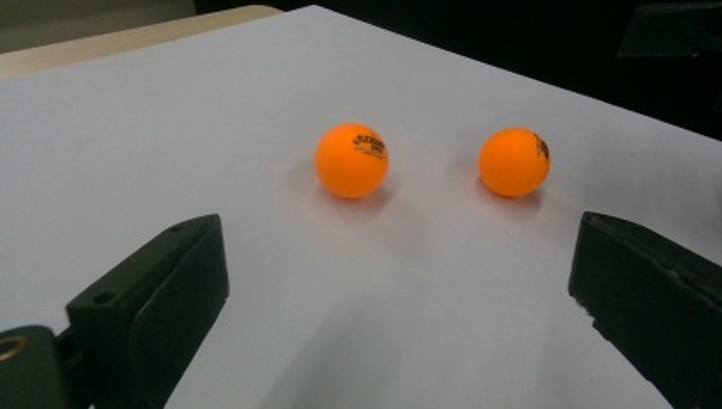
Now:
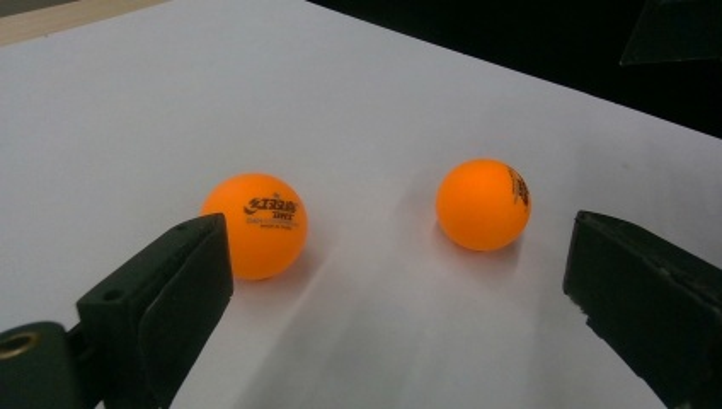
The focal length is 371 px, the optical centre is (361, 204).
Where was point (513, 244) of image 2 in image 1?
[536, 194]
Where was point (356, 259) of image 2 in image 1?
[418, 197]
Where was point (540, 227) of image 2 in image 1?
[558, 189]
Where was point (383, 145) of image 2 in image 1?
[433, 127]
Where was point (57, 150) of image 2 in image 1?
[193, 115]
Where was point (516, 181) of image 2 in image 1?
[540, 142]
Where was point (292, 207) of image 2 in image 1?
[381, 145]
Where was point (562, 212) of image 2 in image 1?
[577, 180]
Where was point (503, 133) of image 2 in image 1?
[529, 125]
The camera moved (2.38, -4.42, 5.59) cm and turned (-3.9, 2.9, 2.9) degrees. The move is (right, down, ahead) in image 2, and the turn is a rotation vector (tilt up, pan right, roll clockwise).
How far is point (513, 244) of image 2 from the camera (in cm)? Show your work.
In image 1: (536, 194)
Lens distortion: small
Without the rotation = (536, 194) rotated by (3.9, -2.9, -2.9) degrees = (513, 161)
Parallax in y = 161 - 244 = -83 px
Pixels from centre = 161 - 204 = -43 px
Depth = (focal length * move down - pixels from centre * move ahead) / parallax = (371 * (-4.42) - (-43) * 5.59) / (-83) = (-1639.82 - (-240.37)) / (-83) = -1399.45 / (-83) = 16.9 cm
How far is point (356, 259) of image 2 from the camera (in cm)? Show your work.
In image 1: (418, 197)
Lens distortion: small
Without the rotation = (418, 197) rotated by (3.9, -2.9, -2.9) degrees = (398, 169)
Parallax in y = 169 - 259 = -90 px
Pixels from centre = 169 - 204 = -35 px
Depth = (focal length * move down - pixels from centre * move ahead) / parallax = (371 * (-4.42) - (-35) * 5.59) / (-90) = (-1639.82 - (-195.65)) / (-90) = -1444.17 / (-90) = 16.0 cm
